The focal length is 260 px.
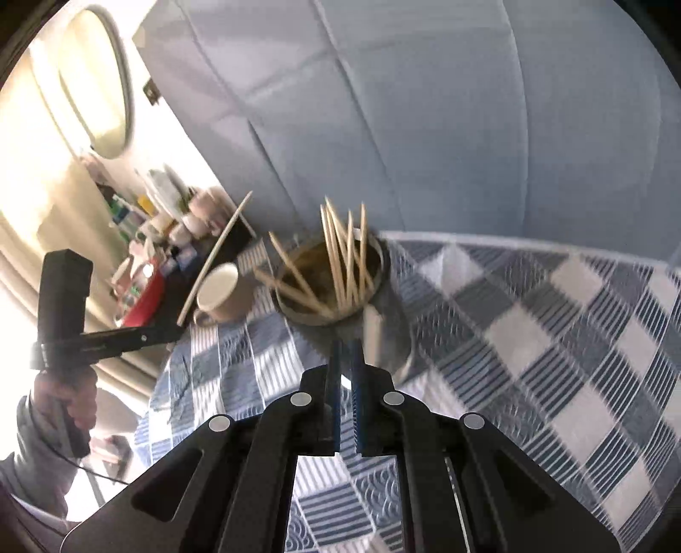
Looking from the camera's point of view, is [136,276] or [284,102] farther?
[136,276]

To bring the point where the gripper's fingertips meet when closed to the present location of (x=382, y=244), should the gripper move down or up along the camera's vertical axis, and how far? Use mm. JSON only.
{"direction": "up", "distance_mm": 69}

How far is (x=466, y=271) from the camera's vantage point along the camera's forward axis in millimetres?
357

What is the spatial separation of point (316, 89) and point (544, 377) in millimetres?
459

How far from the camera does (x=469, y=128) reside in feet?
0.80

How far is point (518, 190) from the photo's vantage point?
0.906ft

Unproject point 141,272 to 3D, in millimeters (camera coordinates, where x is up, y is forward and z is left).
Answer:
(25, 505, 481)

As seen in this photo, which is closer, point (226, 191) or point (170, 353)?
point (170, 353)

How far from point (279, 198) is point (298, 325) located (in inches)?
14.32

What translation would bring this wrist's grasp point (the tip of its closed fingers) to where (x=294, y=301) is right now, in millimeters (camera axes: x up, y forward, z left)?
(19, 109, 42)

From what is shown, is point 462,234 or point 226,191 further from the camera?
point 226,191

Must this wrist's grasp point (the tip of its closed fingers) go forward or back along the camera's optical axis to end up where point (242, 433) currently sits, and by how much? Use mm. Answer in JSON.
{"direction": "back", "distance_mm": 63}

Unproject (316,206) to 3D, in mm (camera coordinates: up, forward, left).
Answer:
(141, 474, 43)

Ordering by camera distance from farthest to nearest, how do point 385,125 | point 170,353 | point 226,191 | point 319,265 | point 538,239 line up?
point 226,191
point 170,353
point 538,239
point 385,125
point 319,265

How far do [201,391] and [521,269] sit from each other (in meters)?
0.56

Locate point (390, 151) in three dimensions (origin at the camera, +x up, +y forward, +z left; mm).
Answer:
(179, 321, -70)

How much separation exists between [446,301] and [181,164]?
65.4 cm

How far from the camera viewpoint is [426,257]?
0.40 metres

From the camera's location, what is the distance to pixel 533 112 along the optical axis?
0.606 ft

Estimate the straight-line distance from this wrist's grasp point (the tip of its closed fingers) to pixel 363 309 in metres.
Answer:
0.07

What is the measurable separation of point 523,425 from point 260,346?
0.39 m

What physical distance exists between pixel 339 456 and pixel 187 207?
0.63 meters

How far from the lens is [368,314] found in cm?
19.7

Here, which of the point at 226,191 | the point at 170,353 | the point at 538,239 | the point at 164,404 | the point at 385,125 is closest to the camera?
the point at 385,125

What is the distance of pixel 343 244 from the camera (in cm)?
24.6

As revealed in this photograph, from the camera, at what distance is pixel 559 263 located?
29.5 centimetres

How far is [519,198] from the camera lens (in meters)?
0.28
